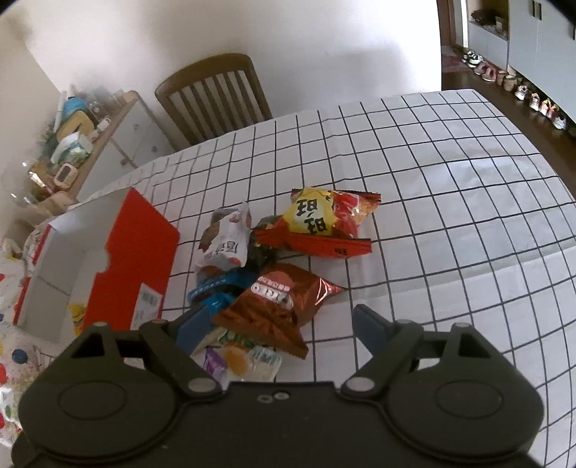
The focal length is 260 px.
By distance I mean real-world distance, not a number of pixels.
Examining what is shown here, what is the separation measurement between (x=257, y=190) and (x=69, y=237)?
37.2 cm

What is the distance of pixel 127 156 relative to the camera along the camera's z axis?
801 millimetres

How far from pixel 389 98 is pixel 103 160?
0.810 metres

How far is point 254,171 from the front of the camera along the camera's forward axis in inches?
14.71

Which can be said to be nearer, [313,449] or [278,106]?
[313,449]

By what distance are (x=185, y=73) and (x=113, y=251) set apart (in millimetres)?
891

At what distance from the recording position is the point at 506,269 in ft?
0.646

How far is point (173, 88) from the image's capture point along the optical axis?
0.856m

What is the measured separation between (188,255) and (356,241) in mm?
221

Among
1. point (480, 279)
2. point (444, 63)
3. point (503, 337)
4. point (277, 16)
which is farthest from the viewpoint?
point (444, 63)

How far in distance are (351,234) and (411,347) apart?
0.149 m

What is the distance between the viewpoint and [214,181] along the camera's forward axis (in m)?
0.389

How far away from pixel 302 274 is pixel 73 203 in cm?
68.7

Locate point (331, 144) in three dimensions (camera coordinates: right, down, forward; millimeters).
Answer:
(69, -143, 356)

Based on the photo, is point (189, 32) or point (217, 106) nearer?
point (189, 32)

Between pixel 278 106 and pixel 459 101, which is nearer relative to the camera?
pixel 459 101

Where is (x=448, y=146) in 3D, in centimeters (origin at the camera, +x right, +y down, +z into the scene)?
(22.2, -13.3, 29.3)

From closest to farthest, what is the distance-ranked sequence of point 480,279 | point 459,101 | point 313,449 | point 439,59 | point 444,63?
point 313,449, point 480,279, point 459,101, point 439,59, point 444,63

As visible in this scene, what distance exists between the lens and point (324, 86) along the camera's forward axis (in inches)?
36.75

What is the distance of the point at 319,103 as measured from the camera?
1002mm

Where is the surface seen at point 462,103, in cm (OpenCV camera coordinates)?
(30.0, -23.6, 32.6)

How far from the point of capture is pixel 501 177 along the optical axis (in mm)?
244

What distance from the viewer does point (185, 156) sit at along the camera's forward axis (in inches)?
18.08
